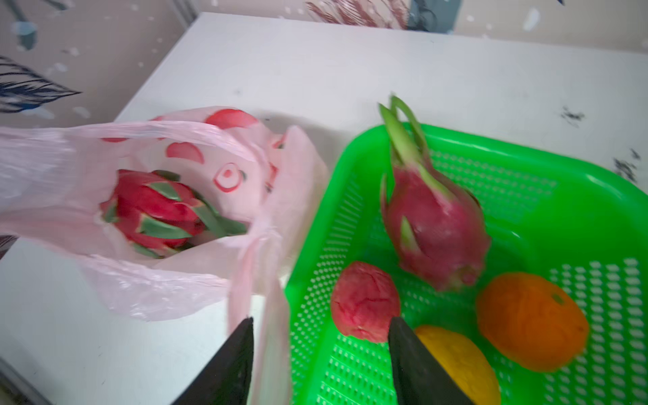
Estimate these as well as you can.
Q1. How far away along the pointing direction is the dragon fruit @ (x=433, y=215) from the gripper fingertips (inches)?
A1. Roughly 4.5 in ahead of the tips.

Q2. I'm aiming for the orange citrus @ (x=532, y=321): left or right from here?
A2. Right for the orange citrus @ (x=532, y=321).

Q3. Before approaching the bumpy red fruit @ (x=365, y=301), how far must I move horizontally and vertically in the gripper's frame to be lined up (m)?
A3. Shift 0.038 m to the right and 0.081 m down.

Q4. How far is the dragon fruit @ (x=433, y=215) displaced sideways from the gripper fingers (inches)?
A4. About 3.9 in to the right.

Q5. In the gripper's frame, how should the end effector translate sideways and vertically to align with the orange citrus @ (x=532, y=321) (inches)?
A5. The sideways and vertical offset from the gripper's axis to the orange citrus @ (x=532, y=321) is 6.7 in to the right and 3.1 in down.

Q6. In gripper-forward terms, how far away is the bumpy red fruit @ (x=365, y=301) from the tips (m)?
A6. Close to 0.084 m.

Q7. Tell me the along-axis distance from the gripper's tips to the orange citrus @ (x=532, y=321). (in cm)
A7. Close to 6.3 cm.

